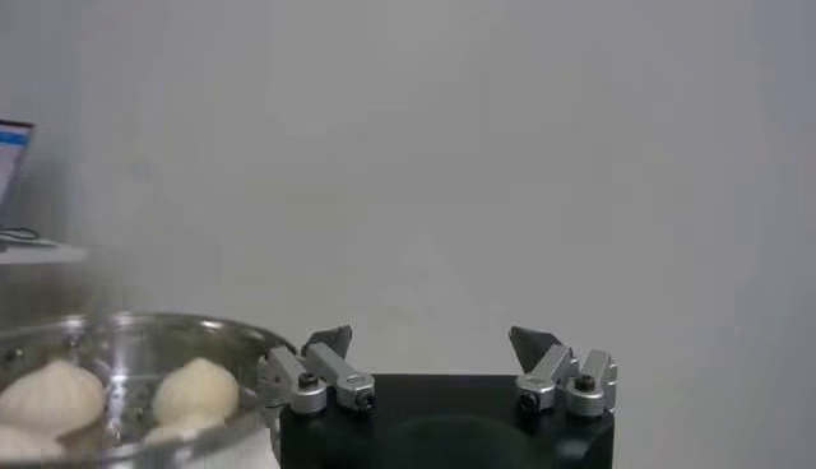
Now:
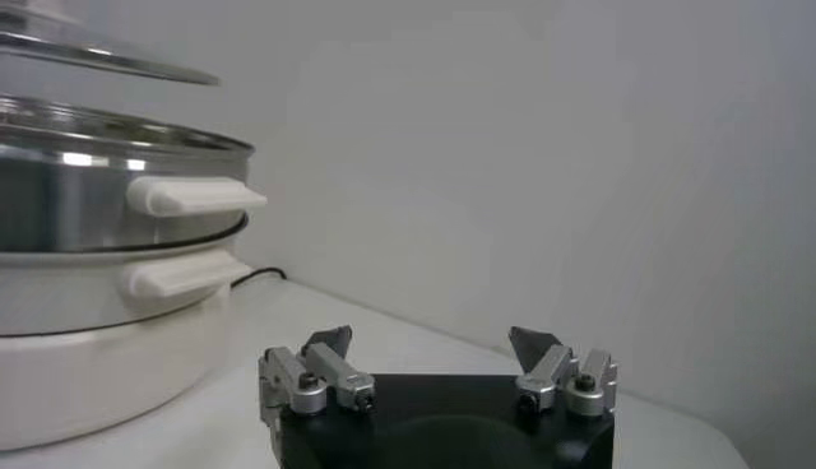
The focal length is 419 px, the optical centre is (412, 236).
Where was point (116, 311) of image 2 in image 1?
out of view
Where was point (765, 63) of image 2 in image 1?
out of view
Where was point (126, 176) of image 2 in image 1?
out of view
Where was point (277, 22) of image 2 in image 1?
[339, 198]
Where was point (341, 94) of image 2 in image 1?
[401, 268]
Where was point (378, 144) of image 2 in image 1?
[441, 321]
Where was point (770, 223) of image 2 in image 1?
out of view
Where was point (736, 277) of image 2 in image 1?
out of view
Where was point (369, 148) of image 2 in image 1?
[432, 324]
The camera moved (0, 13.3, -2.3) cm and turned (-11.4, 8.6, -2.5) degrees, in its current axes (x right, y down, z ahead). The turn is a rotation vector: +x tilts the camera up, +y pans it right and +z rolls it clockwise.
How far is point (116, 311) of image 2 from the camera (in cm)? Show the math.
In image 1: out of view, so can't triangulate
Depth ≈ 27.8 cm
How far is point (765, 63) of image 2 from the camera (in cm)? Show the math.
In image 1: out of view, so can't triangulate
Depth ≈ 43.8 cm
